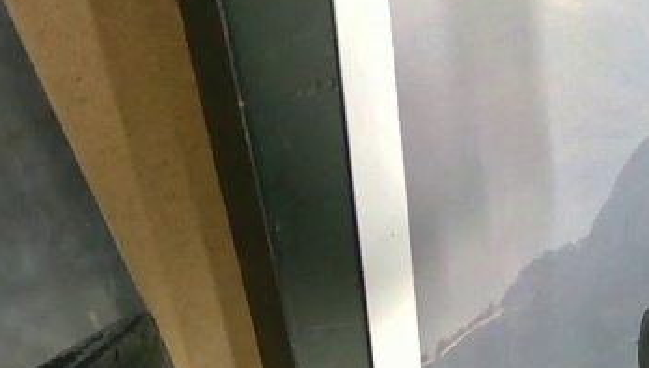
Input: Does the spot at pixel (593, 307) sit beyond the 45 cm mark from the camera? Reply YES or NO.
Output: NO
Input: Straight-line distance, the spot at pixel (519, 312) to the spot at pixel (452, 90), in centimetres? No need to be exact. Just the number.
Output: 7
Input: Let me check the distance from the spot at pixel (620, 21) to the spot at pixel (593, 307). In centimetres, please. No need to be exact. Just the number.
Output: 8
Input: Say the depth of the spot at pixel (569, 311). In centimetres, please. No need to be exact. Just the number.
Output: 22
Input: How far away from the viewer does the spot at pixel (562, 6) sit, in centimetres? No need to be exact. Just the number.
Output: 18
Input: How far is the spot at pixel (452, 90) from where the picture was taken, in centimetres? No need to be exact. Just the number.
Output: 18
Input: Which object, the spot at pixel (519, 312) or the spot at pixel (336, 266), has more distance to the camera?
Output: spot at pixel (519, 312)
